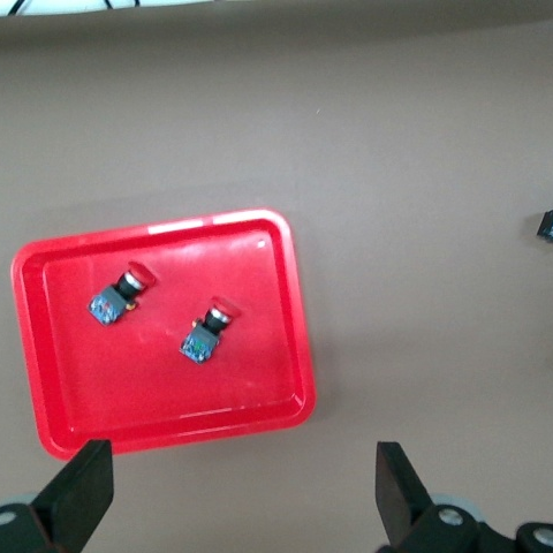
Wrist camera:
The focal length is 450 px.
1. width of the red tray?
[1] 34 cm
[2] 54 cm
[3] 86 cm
1
